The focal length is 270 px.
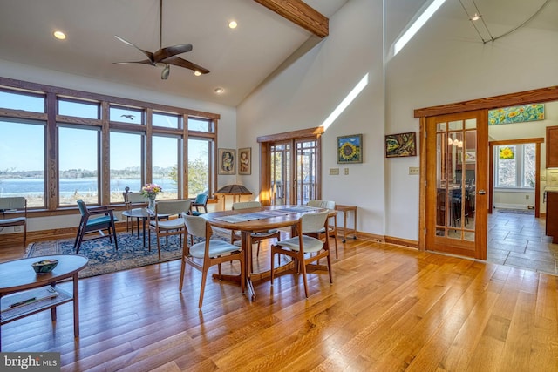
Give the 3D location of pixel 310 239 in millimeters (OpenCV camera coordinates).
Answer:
(360, 601, 3086)

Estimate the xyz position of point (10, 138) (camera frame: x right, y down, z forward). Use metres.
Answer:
(-4.73, -0.85, 4.81)

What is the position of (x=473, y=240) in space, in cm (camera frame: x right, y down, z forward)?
(271, 76, 380)

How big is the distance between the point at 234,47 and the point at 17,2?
3.14 meters

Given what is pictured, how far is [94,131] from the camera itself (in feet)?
18.5

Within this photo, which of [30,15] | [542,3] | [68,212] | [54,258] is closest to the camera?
[54,258]

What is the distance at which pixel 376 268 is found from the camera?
3410 millimetres

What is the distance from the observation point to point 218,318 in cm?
226

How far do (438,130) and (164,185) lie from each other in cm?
572

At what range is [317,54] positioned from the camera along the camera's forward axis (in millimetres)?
5492

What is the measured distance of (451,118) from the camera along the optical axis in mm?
3920

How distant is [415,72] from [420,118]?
0.73 meters

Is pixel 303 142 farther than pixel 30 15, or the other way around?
pixel 303 142

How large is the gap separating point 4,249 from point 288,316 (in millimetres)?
4910

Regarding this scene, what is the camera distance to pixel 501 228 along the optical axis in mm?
5754

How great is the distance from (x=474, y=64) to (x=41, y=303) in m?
5.52

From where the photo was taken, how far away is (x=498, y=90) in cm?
352

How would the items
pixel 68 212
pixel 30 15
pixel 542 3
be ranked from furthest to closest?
pixel 68 212
pixel 30 15
pixel 542 3

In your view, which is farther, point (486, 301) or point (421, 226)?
point (421, 226)

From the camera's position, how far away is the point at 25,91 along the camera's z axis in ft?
16.0

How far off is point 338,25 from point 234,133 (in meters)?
3.74

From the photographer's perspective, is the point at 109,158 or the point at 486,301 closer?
the point at 486,301

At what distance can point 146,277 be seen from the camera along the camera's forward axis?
3.17 m
